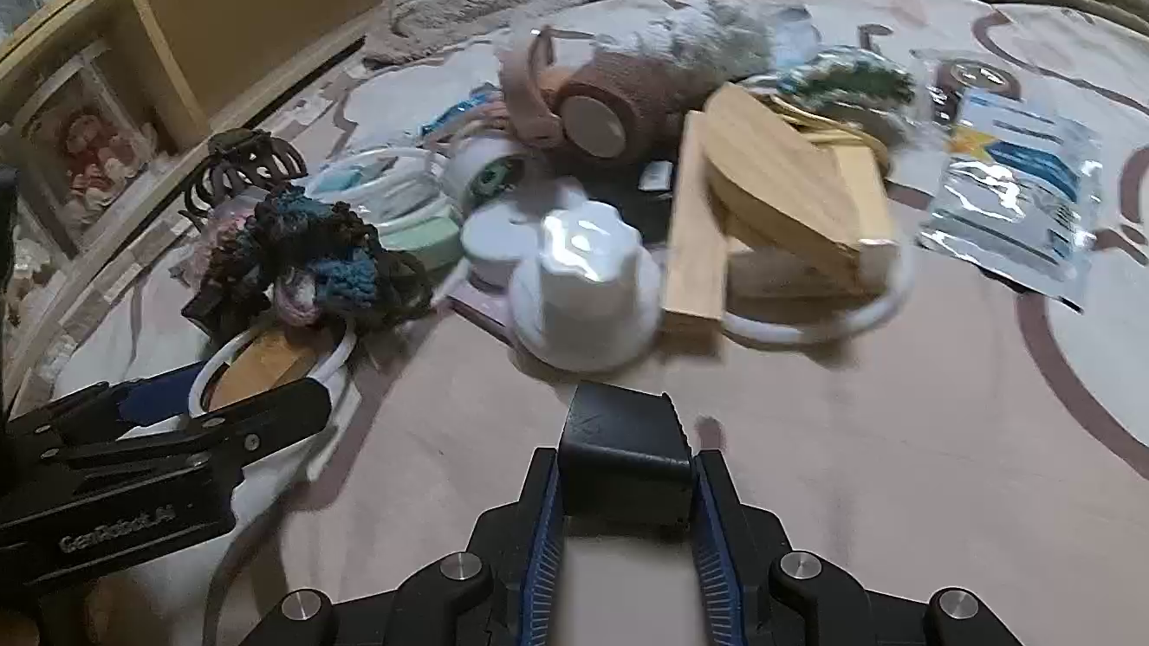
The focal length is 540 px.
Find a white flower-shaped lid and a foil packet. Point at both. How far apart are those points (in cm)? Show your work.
White flower-shaped lid: pixel (586, 287), depth ≈ 14.0 cm
Foil packet: pixel (1013, 184), depth ≈ 15.3 cm
Difference across the image ≈ 15.7 cm
Depth difference = 15.3 − 14.0 = 1.3 cm
Distance = √(difference across the image² + depth difference²) = √(15.7² + 1.3²) = 15.8 cm
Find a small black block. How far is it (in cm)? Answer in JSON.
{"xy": [624, 452], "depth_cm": 10.9}
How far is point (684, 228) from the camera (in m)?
0.165
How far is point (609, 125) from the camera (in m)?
0.190
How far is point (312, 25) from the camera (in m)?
0.736
